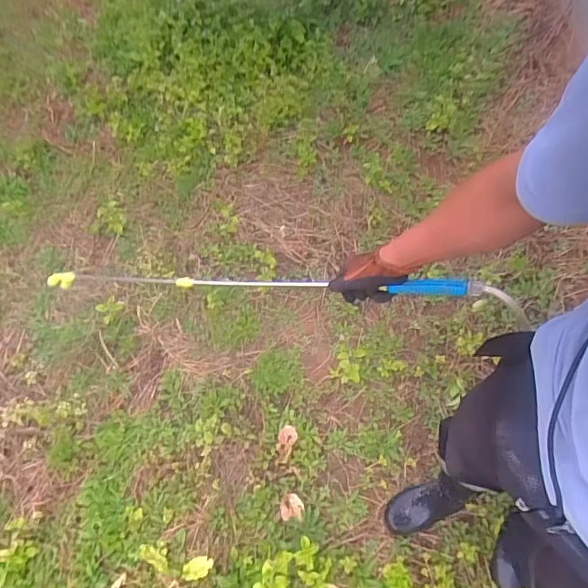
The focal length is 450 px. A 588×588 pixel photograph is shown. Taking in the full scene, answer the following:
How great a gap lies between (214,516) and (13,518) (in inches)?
19.26

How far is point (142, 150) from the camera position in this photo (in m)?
1.81

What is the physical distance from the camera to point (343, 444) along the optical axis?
1.24m

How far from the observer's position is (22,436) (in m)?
1.22

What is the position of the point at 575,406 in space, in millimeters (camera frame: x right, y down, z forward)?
(260, 104, 417)

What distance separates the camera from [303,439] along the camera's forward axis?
1.23m

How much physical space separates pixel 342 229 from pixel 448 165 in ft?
1.96

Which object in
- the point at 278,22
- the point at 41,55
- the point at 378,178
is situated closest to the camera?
the point at 378,178

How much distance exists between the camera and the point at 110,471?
1.17 meters

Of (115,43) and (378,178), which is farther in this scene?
(115,43)

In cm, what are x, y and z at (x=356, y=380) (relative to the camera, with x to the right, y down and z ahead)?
(18.4, 25.6, 132.8)

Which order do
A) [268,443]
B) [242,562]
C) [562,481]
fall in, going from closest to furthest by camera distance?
1. [562,481]
2. [242,562]
3. [268,443]

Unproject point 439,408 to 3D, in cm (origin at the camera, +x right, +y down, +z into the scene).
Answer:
(42.1, 33.1, 130.5)

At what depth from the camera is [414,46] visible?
7.000 ft

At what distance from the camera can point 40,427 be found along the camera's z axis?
1221mm

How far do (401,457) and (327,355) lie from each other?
1.146 feet

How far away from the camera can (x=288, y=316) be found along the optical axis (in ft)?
4.62

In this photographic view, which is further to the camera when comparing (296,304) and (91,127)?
(91,127)

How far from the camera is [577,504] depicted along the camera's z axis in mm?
436

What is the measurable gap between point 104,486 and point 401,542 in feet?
2.46

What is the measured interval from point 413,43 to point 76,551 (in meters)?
2.36

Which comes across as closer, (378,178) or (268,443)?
(268,443)

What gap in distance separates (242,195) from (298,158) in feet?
0.91
